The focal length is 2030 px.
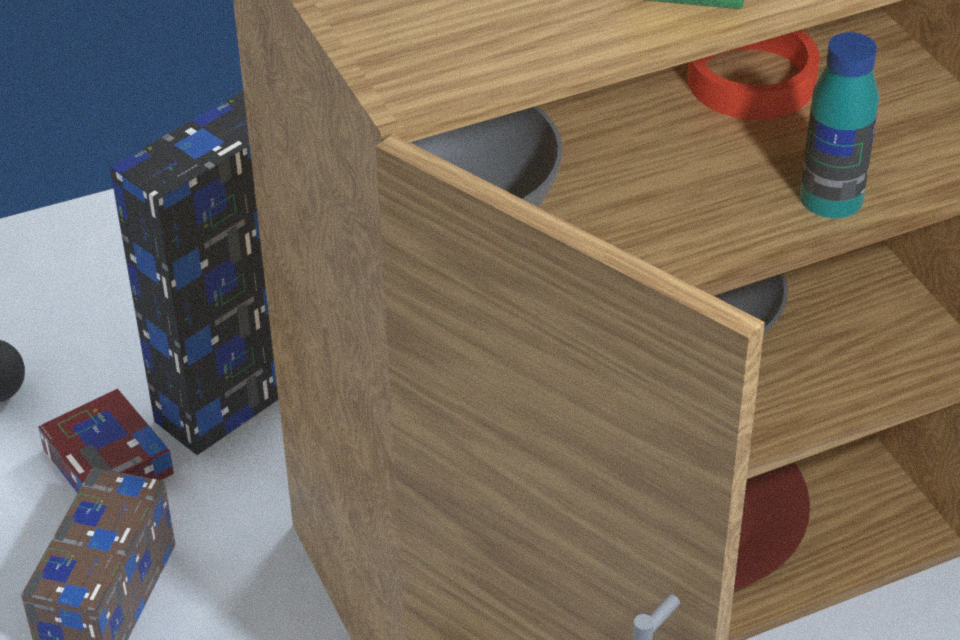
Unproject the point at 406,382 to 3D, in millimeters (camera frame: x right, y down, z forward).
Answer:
(-43, 37, 1196)

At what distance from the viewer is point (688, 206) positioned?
52.94 inches

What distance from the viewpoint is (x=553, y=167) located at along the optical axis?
1.31 meters

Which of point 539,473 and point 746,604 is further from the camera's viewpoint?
point 746,604

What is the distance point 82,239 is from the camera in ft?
6.35

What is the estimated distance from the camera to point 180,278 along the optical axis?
5.244 ft

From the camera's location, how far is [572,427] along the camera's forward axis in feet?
3.65

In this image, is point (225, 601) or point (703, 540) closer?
point (703, 540)

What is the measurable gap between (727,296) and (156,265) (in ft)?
1.47

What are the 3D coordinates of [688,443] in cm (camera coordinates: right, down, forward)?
(10.8, 6.4, 105.1)

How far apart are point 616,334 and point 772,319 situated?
483mm

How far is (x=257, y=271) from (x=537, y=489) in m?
0.56

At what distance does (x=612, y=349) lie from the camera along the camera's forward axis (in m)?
1.05

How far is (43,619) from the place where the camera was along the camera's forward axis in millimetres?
1536

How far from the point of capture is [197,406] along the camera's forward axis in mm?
1695

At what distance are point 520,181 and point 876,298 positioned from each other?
1.180ft

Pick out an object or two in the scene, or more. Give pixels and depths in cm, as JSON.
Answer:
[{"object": "box", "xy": [101, 560], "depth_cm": 154.4}]

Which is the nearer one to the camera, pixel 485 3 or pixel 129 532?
pixel 485 3
